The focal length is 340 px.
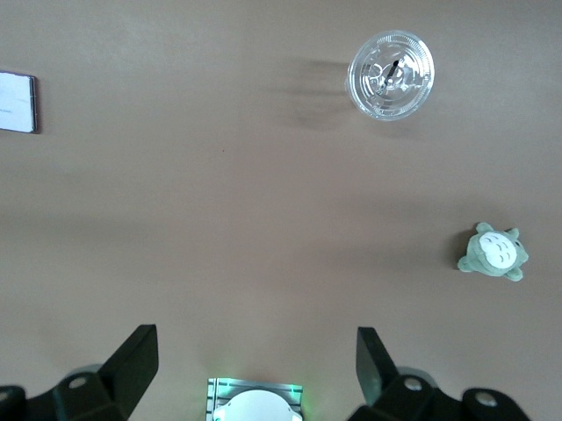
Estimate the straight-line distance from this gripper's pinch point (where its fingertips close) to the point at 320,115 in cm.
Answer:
44.0

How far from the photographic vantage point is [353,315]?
0.65m

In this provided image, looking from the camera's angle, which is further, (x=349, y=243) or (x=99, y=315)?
(x=99, y=315)

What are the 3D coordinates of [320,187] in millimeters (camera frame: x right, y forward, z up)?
(62, 576, 42)

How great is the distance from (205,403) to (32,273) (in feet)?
1.41

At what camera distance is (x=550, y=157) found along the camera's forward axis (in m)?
0.56

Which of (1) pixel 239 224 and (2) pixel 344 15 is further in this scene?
(1) pixel 239 224

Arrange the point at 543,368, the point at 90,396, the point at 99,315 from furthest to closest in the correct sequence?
the point at 543,368 > the point at 99,315 > the point at 90,396

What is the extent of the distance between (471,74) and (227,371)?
69.8cm

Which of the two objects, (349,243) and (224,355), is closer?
(349,243)

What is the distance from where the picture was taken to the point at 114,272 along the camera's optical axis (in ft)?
2.04

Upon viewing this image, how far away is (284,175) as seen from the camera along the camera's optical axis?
57.0 cm

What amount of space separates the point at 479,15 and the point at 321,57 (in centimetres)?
24.0

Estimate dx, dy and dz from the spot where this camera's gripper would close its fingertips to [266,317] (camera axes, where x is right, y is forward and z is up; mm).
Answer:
(-21, 488, -142)

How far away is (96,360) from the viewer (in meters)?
0.68

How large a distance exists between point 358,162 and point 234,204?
220 mm

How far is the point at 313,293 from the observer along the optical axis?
63.7cm

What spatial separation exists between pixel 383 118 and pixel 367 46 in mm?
83

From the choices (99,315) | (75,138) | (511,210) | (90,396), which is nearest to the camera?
(90,396)

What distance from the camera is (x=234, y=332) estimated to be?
0.66 m

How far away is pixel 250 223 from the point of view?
59.4 cm

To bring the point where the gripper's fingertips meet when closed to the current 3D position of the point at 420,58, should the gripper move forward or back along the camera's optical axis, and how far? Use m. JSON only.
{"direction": "forward", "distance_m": 0.220}

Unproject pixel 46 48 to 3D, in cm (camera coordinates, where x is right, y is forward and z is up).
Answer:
(-35.7, 50.8, 24.7)

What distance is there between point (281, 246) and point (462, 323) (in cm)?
39.1

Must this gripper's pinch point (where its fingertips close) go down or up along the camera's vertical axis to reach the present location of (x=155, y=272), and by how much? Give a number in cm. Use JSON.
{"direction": "down", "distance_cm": 5.1}

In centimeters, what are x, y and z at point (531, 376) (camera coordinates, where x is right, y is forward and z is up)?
(51.6, 70.0, -34.3)

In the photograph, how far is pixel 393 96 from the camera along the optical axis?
39.8 cm
